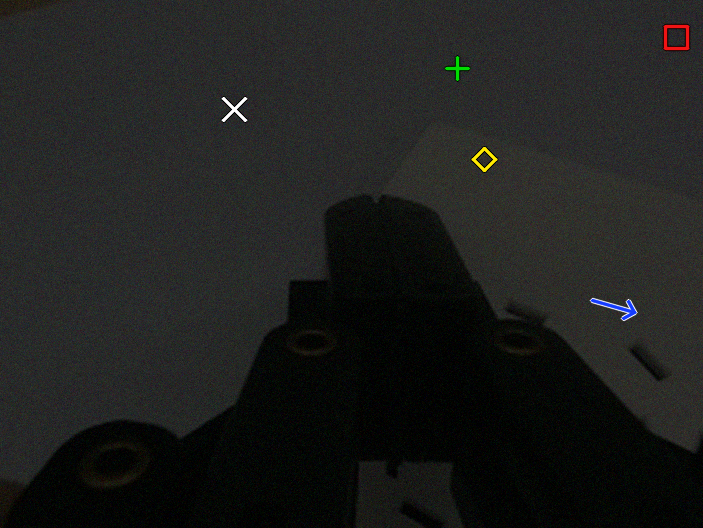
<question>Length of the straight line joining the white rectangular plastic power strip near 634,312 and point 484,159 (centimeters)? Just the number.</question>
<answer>5</answer>
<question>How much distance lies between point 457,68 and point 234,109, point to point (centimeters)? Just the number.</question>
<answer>8</answer>
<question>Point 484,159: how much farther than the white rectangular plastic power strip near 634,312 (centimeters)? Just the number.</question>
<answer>3</answer>
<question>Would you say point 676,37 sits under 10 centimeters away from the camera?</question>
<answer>no</answer>
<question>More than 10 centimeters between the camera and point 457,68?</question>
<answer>yes</answer>
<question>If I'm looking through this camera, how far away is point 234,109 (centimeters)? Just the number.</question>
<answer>21</answer>
